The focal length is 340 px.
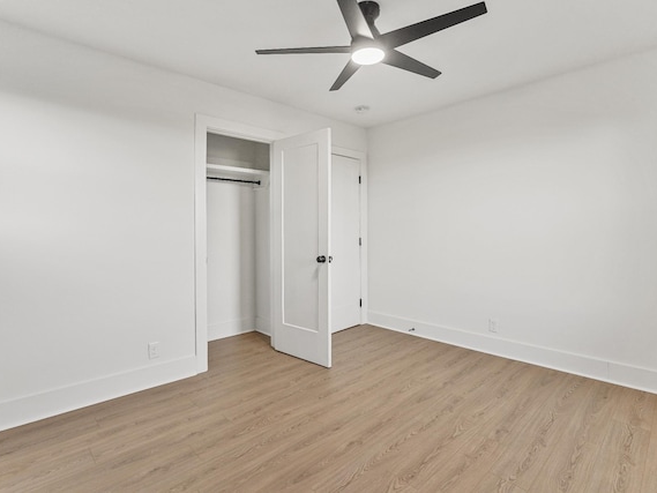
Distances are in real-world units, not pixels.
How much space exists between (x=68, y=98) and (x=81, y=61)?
0.30 m

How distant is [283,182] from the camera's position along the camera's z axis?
139 inches

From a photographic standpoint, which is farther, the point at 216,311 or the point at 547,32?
the point at 216,311

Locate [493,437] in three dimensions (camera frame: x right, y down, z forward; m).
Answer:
(1.02, 1.17, 2.07)

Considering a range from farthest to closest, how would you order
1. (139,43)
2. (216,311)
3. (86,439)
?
(216,311) > (139,43) > (86,439)

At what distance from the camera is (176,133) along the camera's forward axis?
2.96 meters

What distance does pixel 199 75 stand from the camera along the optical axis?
9.90 feet

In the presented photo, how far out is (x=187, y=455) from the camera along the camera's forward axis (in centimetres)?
196

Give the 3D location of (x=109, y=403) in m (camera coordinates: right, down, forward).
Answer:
(-1.63, 1.17, 2.57)

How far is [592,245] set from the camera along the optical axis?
2.85 m

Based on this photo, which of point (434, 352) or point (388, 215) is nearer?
point (434, 352)

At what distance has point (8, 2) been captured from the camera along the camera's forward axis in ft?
6.81

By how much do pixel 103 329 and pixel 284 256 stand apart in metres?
1.65

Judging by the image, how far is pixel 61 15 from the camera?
2.19 metres

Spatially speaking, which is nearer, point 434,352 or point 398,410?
point 398,410

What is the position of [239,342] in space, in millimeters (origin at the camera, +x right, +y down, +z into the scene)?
(-1016, 1102, 3931)

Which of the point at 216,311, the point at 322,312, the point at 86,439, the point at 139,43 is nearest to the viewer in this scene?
the point at 86,439

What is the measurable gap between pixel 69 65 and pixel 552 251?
4178 millimetres

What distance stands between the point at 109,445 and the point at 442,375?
8.14 feet

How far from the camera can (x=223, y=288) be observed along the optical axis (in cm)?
414

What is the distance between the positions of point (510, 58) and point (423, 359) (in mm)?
2755

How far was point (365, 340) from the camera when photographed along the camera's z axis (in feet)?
13.0

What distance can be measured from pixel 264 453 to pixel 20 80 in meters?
2.86
